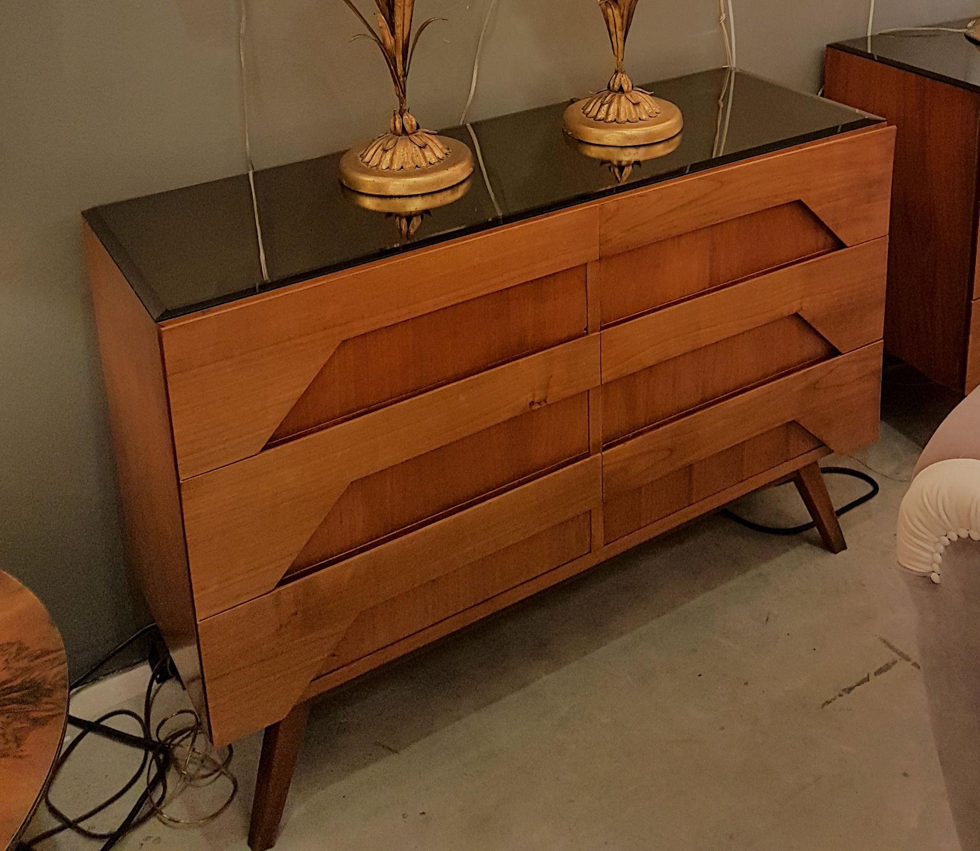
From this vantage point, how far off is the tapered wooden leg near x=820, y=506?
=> 3217 millimetres
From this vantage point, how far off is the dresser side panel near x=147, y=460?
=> 2539 millimetres
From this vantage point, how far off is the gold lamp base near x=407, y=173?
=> 2629 millimetres
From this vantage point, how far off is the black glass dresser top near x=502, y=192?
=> 2638 millimetres
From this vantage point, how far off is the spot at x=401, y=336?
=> 2493 millimetres
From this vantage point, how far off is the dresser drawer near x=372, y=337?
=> 2469 millimetres
